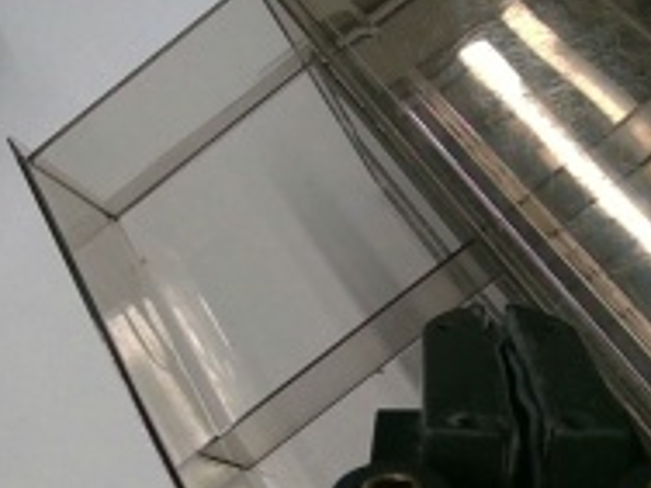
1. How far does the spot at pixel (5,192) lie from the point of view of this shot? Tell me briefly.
31.5 cm from the camera.
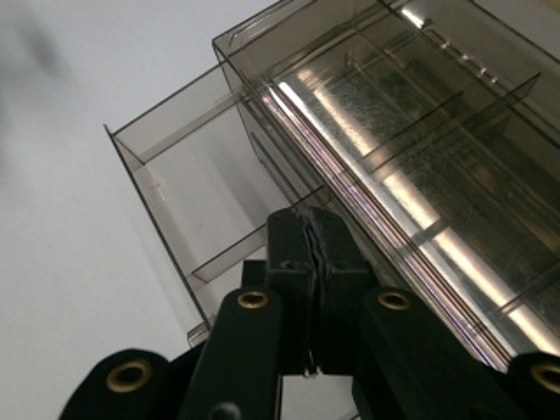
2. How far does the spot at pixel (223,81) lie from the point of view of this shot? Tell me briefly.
17.5 cm from the camera.
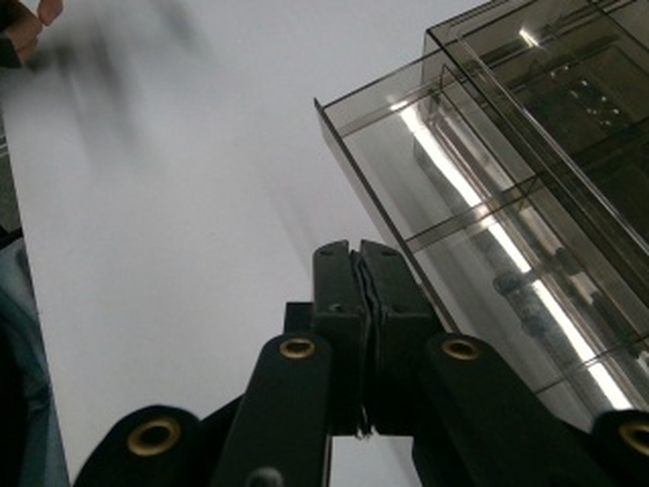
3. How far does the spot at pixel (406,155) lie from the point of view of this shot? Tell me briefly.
30.1 cm from the camera.
